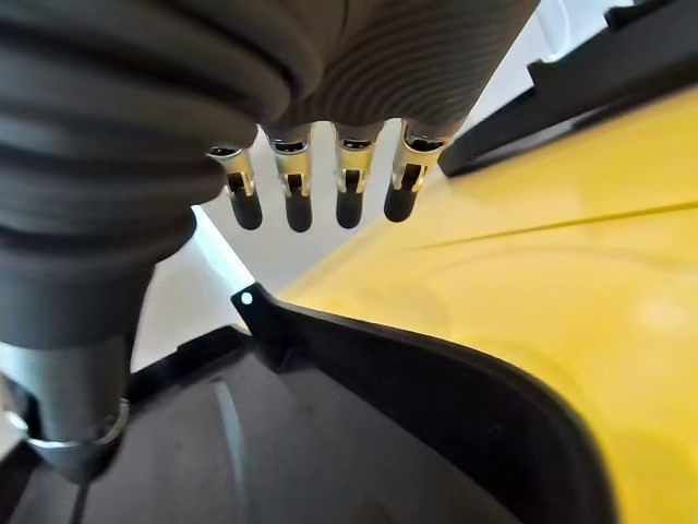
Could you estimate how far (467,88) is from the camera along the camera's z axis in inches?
3.23

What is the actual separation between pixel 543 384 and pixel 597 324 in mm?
131

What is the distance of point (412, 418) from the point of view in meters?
0.15

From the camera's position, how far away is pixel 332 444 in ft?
0.55

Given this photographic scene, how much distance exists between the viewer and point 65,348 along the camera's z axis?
0.230ft

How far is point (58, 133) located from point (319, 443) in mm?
164

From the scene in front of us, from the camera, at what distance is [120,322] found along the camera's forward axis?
0.07 metres

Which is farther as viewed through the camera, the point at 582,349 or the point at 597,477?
the point at 582,349

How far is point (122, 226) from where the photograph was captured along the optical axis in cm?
6.0

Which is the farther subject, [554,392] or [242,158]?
[242,158]

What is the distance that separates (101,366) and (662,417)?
204mm

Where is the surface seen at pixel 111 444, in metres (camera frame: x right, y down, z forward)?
(-0.060, 0.045, 0.095)

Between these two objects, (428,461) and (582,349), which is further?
(582,349)

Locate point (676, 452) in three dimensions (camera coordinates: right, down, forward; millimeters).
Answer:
(132, 67, 130)

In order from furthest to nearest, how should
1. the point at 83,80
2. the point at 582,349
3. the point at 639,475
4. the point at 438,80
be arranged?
1. the point at 582,349
2. the point at 639,475
3. the point at 438,80
4. the point at 83,80

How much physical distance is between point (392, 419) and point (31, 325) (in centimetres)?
14.1

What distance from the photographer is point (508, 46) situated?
7.3cm

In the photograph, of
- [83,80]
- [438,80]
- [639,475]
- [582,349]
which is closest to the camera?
[83,80]

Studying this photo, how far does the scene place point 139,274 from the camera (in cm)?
7.0

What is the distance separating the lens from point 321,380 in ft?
0.67

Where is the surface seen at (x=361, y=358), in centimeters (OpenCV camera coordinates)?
(1.4, 3.9, 16.8)

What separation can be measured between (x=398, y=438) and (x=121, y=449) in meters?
0.18

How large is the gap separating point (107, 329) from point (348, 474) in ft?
0.40
